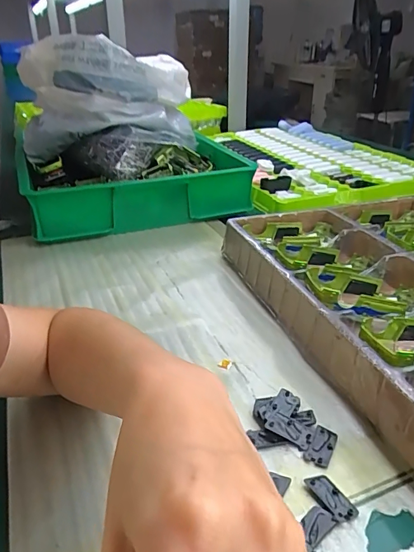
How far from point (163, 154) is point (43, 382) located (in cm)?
60.0

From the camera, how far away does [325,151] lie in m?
1.050

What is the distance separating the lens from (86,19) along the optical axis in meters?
1.044

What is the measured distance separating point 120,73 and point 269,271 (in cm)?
46.1

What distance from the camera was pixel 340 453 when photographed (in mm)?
314

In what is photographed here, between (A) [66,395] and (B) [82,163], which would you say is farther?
(B) [82,163]

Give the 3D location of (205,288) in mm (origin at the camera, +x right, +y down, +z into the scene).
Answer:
(-2, 15, 522)

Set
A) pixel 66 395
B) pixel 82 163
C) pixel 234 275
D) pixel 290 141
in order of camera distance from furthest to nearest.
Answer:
pixel 290 141
pixel 82 163
pixel 234 275
pixel 66 395

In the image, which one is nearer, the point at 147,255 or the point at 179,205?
the point at 147,255

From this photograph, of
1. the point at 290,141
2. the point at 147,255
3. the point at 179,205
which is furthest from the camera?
the point at 290,141

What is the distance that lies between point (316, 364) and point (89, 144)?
578mm

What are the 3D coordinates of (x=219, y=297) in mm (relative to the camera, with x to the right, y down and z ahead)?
(15, 25, 508)

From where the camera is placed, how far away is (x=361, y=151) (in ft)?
3.467

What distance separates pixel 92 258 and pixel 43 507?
0.365m

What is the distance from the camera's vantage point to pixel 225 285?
530 mm

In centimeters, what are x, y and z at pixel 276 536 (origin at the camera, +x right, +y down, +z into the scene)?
(1.8, 6.9, 11.6)

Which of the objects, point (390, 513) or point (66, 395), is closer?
point (390, 513)

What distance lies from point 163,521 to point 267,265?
0.385m

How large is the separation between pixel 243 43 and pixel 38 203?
715 millimetres

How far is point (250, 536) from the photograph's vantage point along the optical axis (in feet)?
0.369

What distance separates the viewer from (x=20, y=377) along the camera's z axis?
1.015 feet

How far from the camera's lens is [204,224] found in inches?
27.41

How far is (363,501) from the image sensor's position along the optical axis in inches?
11.12
